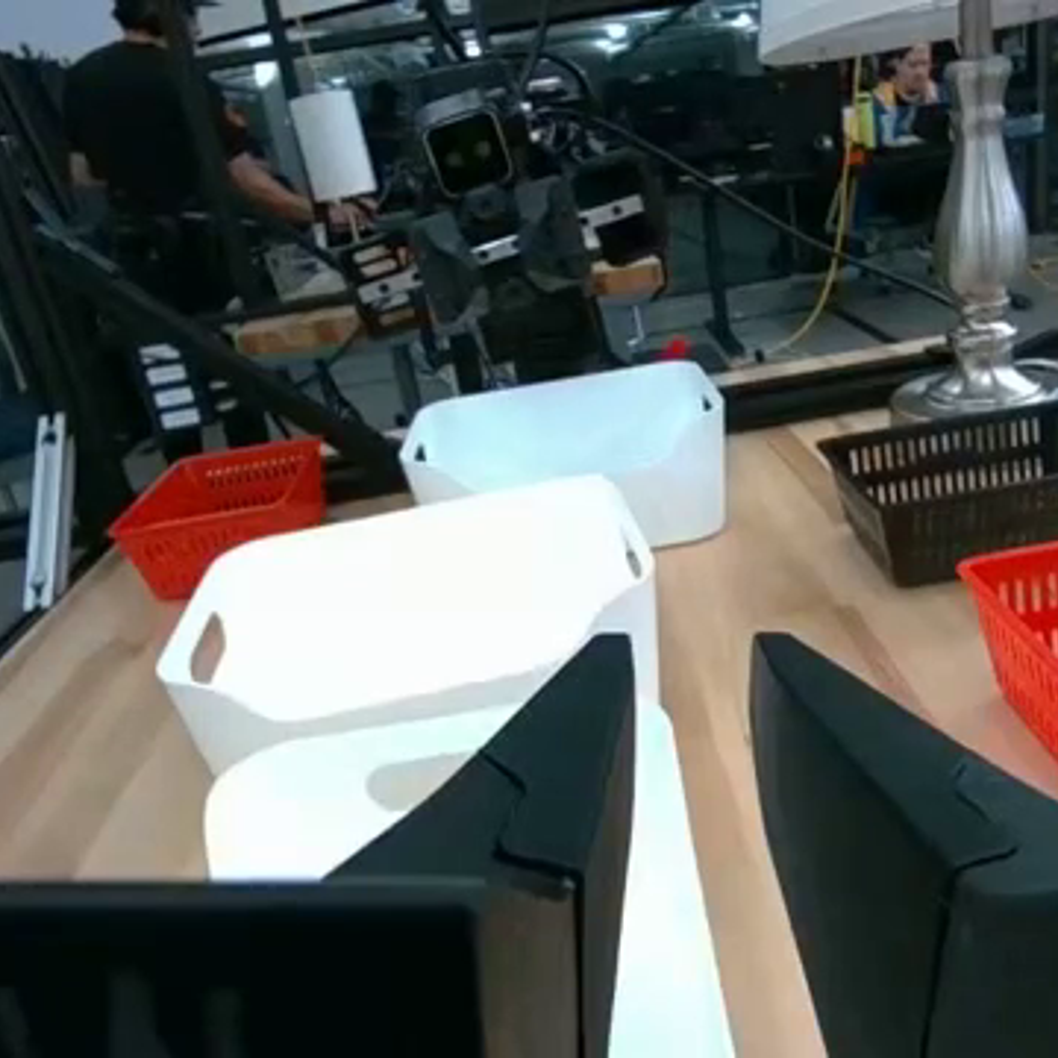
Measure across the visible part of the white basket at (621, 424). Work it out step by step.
True span ≈ 18.5 cm
Opposite edges: (416, 495), (723, 444)
Apparent span = sqrt((723 - 416)^2 + (495 - 444)^2) = 311 px
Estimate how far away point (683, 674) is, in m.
0.45
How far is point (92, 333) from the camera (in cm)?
73.1
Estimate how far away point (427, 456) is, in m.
0.65
